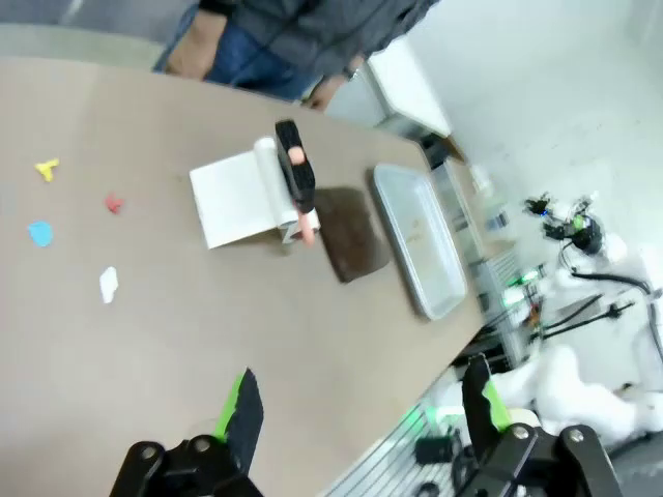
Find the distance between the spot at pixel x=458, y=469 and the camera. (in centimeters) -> approx. 91.5 centimeters
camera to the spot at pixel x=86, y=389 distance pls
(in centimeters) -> approx. 26.8 centimeters
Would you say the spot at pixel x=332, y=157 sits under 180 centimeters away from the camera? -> yes
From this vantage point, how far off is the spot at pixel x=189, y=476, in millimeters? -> approx. 87 millimeters
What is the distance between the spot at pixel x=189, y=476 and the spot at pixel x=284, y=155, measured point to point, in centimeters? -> approx. 34.9 centimeters
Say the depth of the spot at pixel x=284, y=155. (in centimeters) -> approx. 39.3 centimeters
